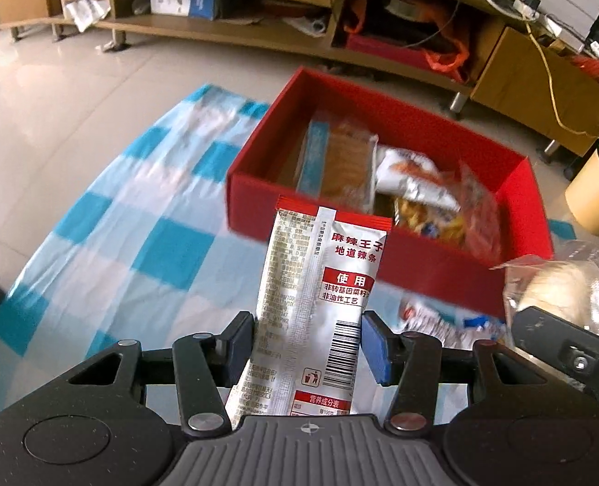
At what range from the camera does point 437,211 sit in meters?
0.299

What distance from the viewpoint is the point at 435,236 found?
0.284 metres

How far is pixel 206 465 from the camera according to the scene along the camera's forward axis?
0.160 ft

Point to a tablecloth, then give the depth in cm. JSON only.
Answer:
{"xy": [126, 225], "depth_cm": 28.1}

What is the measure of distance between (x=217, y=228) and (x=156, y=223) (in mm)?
56

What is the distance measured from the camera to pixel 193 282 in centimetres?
26.3

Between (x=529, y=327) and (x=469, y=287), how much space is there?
0.490 feet

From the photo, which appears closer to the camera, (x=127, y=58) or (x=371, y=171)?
(x=371, y=171)

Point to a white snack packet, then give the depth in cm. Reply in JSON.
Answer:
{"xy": [323, 298], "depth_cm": 15.5}

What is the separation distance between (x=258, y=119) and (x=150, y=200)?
0.537 ft

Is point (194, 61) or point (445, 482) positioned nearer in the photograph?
point (445, 482)

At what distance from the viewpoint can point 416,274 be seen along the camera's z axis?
26.3cm

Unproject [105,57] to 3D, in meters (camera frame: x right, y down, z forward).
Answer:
(-0.657, -0.619, 0.897)

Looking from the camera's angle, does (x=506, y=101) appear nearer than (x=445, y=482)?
No

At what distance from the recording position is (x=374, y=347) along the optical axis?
0.121 meters

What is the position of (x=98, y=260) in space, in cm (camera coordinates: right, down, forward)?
(-17.2, 1.5, 25.8)

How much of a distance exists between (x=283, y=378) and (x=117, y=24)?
115.2 cm

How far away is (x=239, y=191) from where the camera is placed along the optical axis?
0.802 feet

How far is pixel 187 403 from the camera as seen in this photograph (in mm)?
68
